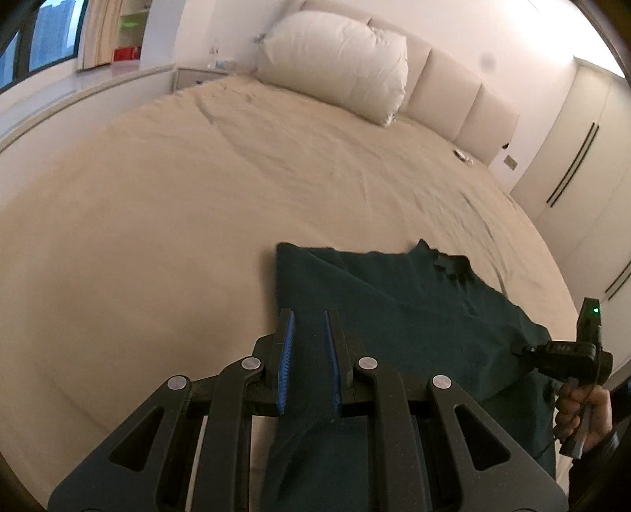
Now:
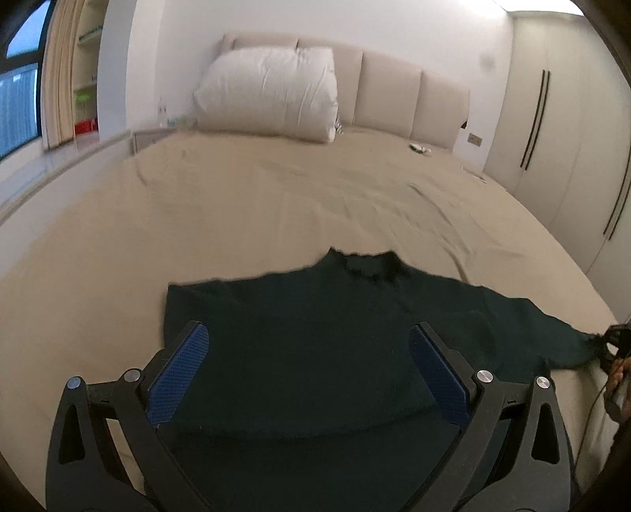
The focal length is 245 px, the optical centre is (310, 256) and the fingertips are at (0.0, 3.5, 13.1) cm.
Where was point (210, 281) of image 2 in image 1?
[324, 247]
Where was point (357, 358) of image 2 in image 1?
[449, 351]
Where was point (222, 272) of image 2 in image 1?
[325, 238]
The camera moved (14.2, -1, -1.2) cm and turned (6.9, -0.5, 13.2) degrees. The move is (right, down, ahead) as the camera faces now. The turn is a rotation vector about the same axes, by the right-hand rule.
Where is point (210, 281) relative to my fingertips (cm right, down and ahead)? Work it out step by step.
Same point in image 1: (324, 247)
Lens distortion: small
With the camera's turn undone = (324, 247) rotated by (-6.9, 0.5, -13.2) degrees = (327, 273)
Shift in x = 327 - 210 = 117 px
Pixels from centre = 327 - 310 = 17 px
Depth = (focal length * move right - pixels from centre * move ahead) / shift = (245 * 14.2 - 17 * (-1.2)) / 117 = (3479 - (-20.4)) / 117 = 3499.4 / 117 = 29.9 cm
Right of the camera: about -13.0 cm
Down from the camera: about 3.3 cm
Offset = (right, down, depth) - fingertips = (-13.0, 3.3, 29.9) - (0.0, 3.5, 13.1) = (-13.0, -0.2, 16.8) cm
Would closing now pinch that exact spot? no
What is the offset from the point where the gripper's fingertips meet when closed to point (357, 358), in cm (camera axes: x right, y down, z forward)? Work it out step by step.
Same point in image 1: (449, 351)
Lens distortion: too large to triangulate
Depth: about 23.9 cm
Right of the camera: about 5.0 cm
Down from the camera: about 10.8 cm
Offset = (right, down, depth) - fingertips = (5.0, 10.8, 23.9) - (0.0, 3.5, 13.1) = (5.0, 7.3, 10.8) cm
Would closing now pinch that exact spot? no
